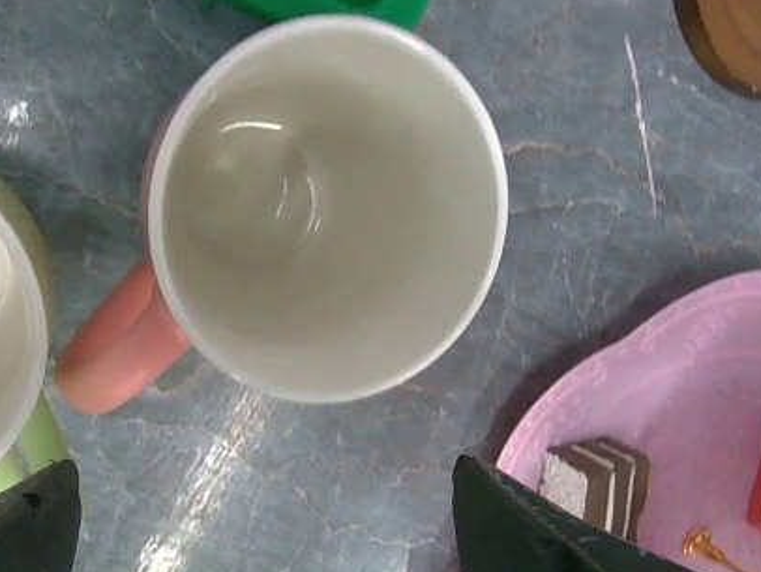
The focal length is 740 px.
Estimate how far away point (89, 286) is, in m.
0.251
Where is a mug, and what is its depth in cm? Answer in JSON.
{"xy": [327, 179], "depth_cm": 25.5}
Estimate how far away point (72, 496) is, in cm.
14.5
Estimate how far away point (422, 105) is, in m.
0.171
